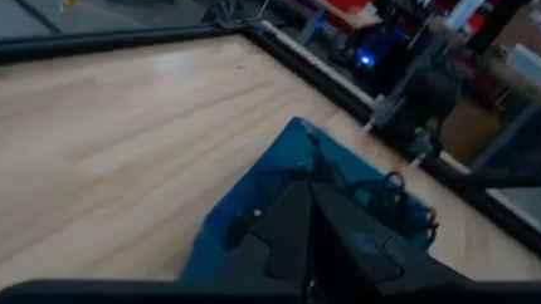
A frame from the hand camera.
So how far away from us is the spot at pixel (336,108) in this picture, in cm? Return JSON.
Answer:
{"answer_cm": 77.0}
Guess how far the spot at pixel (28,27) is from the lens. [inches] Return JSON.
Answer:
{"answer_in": 81.4}
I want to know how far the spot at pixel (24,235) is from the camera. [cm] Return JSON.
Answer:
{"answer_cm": 27.9}
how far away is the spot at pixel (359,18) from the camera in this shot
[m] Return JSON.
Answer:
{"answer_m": 2.323}
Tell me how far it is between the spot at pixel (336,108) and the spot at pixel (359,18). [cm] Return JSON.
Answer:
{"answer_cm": 174.6}
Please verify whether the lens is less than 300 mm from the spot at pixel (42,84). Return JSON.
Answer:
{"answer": false}
